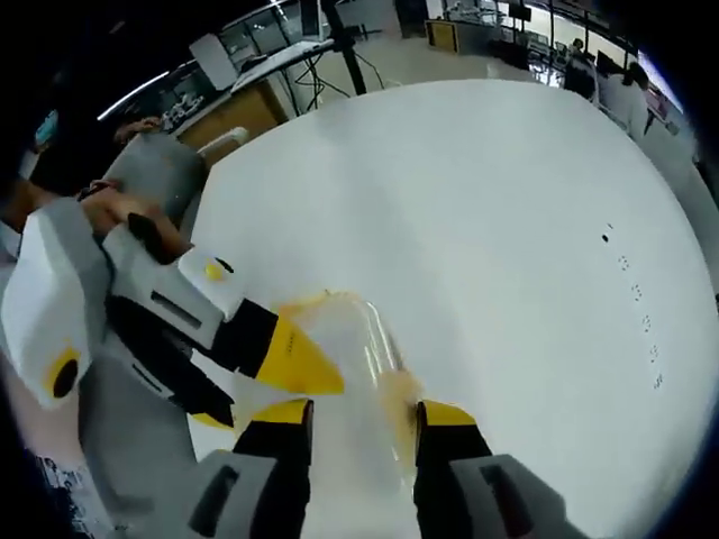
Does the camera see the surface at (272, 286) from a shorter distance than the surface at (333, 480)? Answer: no
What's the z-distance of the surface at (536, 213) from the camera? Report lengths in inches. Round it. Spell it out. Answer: eight inches
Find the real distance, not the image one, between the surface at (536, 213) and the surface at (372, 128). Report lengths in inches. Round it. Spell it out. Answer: eleven inches
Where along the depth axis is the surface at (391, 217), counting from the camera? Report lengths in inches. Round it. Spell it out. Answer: ten inches
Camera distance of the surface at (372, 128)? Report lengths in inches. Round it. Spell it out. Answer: thirteen inches
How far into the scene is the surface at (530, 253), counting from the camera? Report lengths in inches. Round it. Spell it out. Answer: eight inches
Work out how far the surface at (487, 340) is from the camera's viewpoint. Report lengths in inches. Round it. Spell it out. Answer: seven inches
